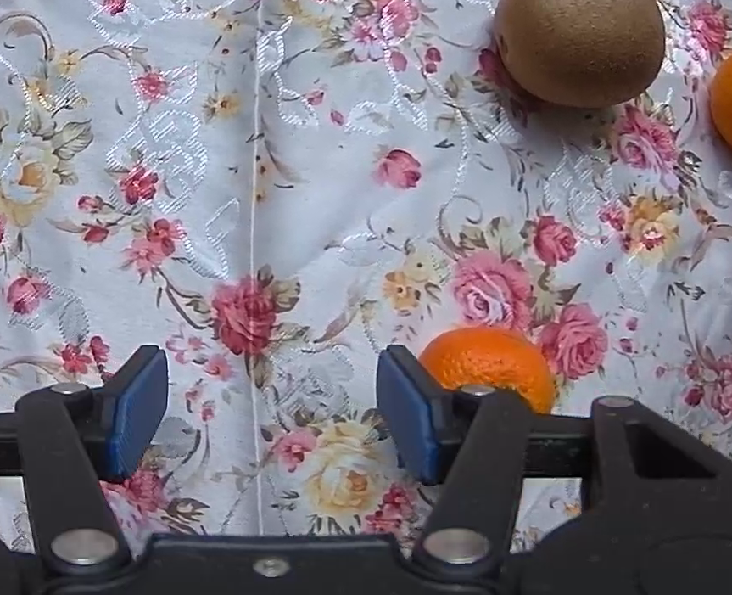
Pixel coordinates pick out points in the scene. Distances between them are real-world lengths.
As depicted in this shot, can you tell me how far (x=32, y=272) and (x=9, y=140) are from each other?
0.145ft

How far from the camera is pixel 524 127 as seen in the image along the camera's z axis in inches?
8.09

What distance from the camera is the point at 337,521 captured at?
192 mm

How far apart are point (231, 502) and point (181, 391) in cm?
3.8

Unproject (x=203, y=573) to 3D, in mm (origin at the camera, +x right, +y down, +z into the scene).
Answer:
(-15, 29, 59)

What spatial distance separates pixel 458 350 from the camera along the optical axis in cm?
17.5

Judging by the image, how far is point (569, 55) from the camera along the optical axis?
17.3 cm

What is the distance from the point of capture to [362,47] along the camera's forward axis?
0.20 m

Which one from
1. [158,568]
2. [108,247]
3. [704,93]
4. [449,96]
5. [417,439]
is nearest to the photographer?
[158,568]

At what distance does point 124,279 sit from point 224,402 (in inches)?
1.89

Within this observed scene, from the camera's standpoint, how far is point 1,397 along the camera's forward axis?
0.17 metres

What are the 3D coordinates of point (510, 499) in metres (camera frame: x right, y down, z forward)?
(0.018, 0.026, 0.076)

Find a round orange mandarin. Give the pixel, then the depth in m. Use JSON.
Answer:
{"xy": [477, 366], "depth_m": 0.170}

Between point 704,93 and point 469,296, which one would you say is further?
point 704,93

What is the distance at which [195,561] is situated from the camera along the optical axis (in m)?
0.06

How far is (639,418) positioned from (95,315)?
0.497ft

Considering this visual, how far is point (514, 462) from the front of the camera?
0.09 meters

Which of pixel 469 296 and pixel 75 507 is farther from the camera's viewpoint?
pixel 469 296
